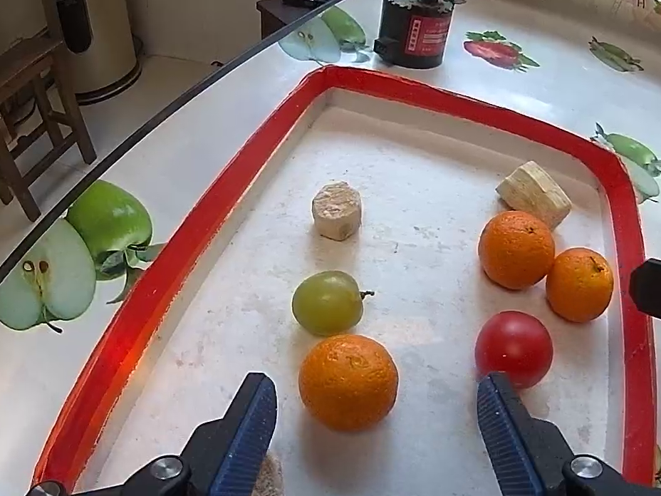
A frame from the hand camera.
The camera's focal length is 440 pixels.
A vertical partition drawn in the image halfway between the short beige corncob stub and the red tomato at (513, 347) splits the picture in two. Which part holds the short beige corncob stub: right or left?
Left
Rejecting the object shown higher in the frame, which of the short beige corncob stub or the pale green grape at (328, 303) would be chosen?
The pale green grape
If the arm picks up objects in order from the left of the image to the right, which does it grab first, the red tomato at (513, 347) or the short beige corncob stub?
The short beige corncob stub
